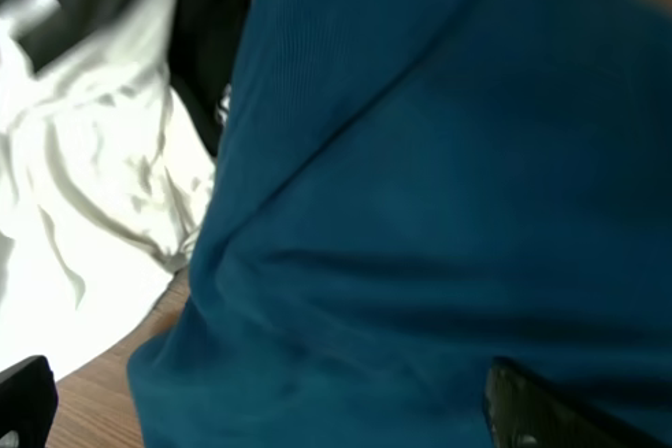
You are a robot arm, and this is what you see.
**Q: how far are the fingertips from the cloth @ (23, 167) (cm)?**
The fingertips are 14.4 centimeters from the cloth @ (23, 167).

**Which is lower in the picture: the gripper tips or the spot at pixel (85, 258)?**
In the picture, the gripper tips appear lower than the spot at pixel (85, 258).

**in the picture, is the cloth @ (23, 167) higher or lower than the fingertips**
The cloth @ (23, 167) is higher in the picture.

